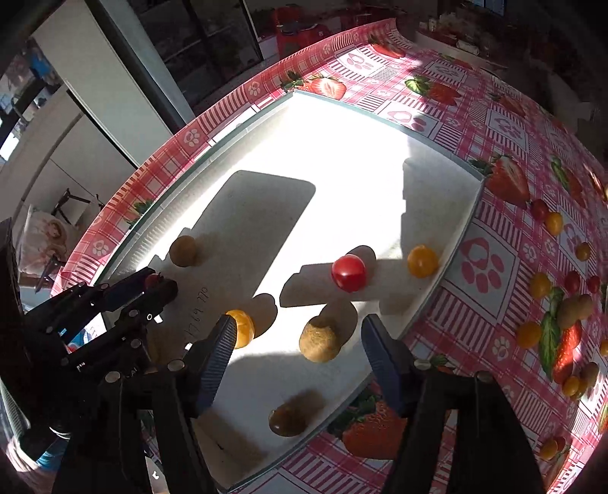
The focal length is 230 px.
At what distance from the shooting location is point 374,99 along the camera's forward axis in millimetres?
232

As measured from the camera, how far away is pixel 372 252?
0.16 meters

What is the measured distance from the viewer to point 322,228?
17.2 cm

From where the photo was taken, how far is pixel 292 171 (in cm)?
19.6

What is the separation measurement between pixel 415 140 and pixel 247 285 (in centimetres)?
17.8

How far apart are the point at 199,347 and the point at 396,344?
0.08 meters

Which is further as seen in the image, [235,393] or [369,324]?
[235,393]

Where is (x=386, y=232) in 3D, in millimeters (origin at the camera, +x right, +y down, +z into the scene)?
(65, -20, 162)

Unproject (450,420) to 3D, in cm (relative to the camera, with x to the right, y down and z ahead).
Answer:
(10.4, 11.0, 10.5)

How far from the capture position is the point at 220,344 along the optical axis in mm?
93

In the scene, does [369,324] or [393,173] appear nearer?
[369,324]

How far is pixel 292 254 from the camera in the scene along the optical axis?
168mm

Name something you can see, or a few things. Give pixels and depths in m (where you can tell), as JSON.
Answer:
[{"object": "brown kiwi", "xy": [319, 338], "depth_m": 0.127}, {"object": "red tomato", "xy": [349, 273], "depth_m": 0.138}, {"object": "tablecloth", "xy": [494, 125]}, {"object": "yellow tomato", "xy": [241, 327]}, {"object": "white tray", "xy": [342, 125], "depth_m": 0.196}, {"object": "dark fruit", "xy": [287, 418], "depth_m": 0.113}]

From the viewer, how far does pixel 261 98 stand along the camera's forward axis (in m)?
0.23

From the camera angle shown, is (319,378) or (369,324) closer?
(369,324)

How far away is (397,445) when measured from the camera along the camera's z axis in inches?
4.24

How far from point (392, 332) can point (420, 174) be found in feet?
0.44

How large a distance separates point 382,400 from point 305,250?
0.383ft
